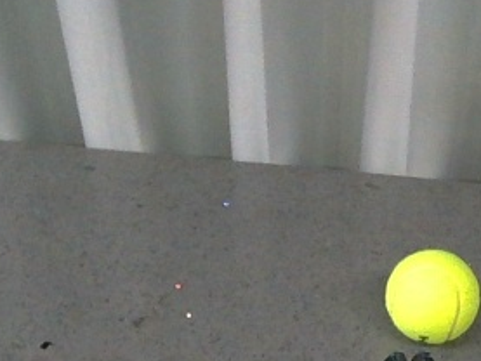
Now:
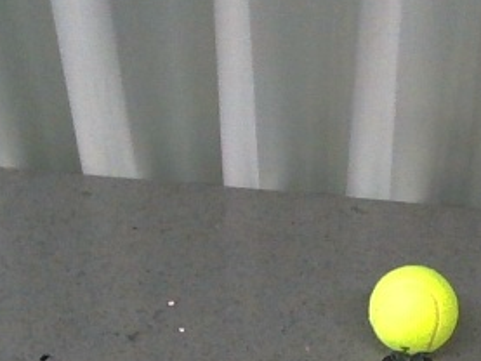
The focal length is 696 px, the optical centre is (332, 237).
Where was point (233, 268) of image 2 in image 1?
[243, 248]
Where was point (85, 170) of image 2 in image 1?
[88, 144]
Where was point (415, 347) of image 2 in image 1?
[434, 337]
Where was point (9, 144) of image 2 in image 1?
[9, 117]
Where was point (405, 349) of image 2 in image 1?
[423, 339]
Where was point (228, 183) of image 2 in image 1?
[237, 157]
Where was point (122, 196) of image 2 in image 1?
[127, 172]
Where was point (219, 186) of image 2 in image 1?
[228, 160]
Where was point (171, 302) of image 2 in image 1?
[177, 285]
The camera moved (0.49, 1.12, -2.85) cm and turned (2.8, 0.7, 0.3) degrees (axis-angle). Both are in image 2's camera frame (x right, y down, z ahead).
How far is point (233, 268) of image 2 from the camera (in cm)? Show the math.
In image 1: (243, 248)
Lens distortion: small
Corrected for the turn = (243, 248) rotated by (-2.8, -0.7, -0.3) degrees = (234, 283)
Parallax in y = 283 − 268 = 15 px
Pixels from centre = 283 − 237 = 46 px
Depth = (focal length × move down − pixels from centre × move ahead) / parallax = (696 × 1.12 − 46 × (-2.85)) / 15 = (779.52 − (-131.1)) / 15 = 910.62 / 15 = 60.7 cm
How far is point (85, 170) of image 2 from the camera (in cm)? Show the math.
In image 1: (88, 144)
Lens distortion: small
Corrected for the turn = (88, 144) rotated by (-2.8, -0.7, -0.3) degrees = (79, 179)
Parallax in y = 179 − 170 = 9 px, too small to triangulate
Depth by eye ≈ 74.8 cm
